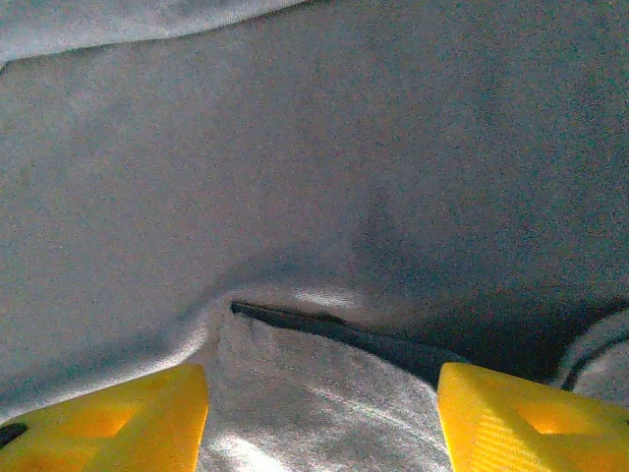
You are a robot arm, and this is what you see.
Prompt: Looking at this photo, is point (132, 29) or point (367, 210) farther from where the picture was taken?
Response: Point (132, 29) is more distant.

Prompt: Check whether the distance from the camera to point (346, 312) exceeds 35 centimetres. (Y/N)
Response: N

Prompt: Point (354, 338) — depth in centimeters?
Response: That's 14.0 centimetres.

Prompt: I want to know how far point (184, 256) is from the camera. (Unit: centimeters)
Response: Roughly 17.1 centimetres.

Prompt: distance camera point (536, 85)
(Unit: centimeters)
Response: Estimated at 12.0 centimetres.

